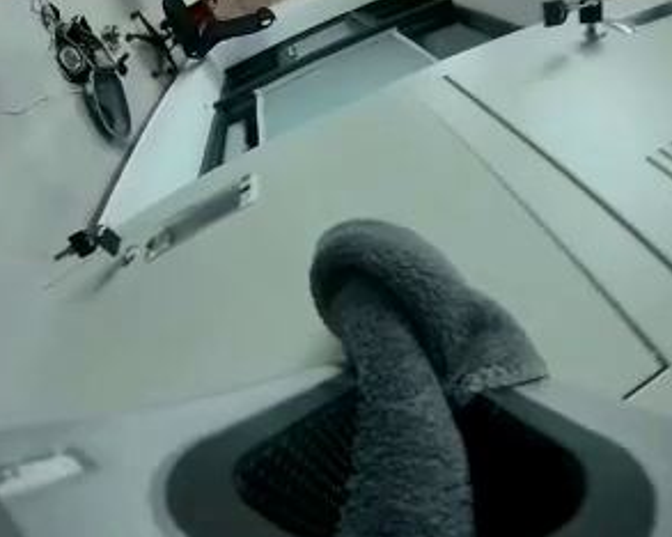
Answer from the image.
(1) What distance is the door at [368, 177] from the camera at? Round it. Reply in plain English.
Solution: The range from the camera to the door at [368, 177] is 8 in.
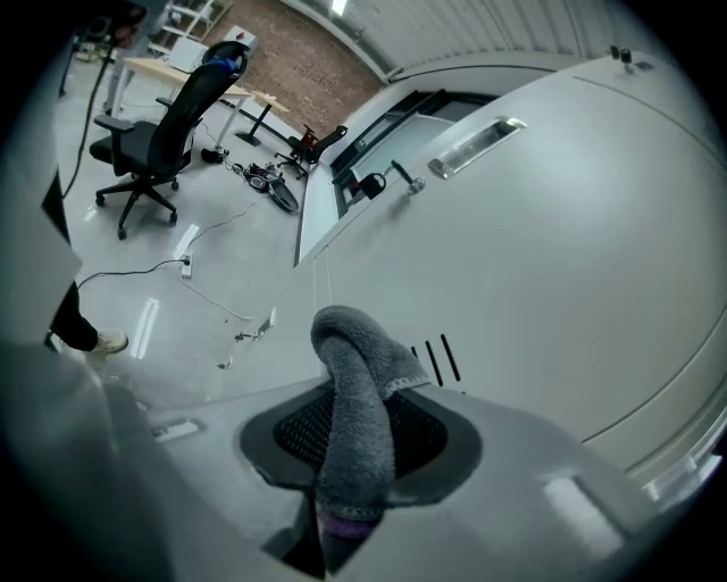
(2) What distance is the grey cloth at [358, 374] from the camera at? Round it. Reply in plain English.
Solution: The range from the camera to the grey cloth at [358, 374] is 3 in.
